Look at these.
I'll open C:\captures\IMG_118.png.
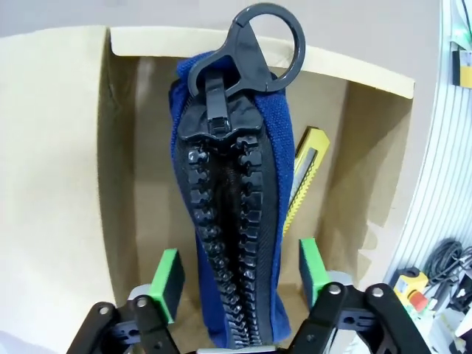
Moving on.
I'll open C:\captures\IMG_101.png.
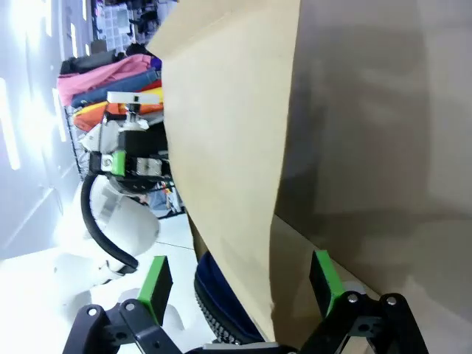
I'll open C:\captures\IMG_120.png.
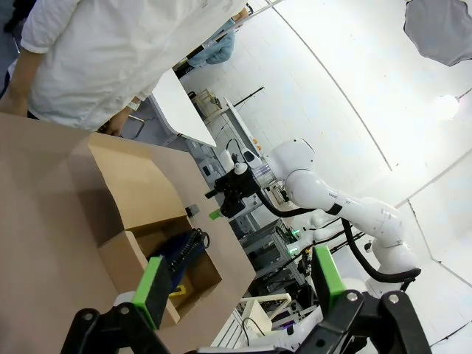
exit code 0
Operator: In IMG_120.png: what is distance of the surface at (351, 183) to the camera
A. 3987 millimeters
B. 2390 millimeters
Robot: A.
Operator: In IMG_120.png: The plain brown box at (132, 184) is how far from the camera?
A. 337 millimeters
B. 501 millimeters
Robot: B.
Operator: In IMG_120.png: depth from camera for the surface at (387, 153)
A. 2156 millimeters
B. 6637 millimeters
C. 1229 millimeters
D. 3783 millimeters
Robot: D.
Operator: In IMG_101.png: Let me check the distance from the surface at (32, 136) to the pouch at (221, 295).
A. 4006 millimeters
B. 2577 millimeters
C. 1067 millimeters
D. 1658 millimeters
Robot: A.
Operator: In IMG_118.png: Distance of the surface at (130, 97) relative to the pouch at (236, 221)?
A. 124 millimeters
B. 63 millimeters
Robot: A.
